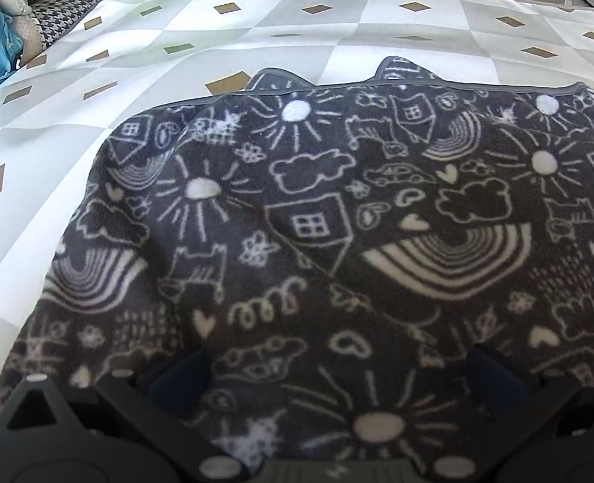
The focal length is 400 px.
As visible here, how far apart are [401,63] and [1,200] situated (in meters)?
0.355

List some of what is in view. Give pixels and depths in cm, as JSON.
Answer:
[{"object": "folded fleece", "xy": [328, 231], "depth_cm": 19.3}, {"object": "bed", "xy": [381, 18], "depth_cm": 53.8}]

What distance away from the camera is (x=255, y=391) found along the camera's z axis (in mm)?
146

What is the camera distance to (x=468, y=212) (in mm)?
192

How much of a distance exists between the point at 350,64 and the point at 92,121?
256 millimetres

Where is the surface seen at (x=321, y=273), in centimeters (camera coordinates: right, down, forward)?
(1.1, 1.4, 17.6)

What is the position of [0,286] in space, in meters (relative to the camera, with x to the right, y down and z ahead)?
(-0.199, 0.027, 0.209)

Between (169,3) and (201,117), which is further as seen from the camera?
(169,3)

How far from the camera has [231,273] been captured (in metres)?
0.183

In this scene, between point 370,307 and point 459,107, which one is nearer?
point 370,307

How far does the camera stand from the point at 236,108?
0.243m

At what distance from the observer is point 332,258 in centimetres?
18.3

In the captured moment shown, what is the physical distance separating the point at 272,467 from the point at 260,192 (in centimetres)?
16.9

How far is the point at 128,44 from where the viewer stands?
0.586 meters

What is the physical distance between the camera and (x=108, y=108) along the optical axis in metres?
0.344

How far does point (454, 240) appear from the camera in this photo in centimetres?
18.2

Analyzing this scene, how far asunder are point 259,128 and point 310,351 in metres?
0.144

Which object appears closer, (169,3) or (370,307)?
(370,307)
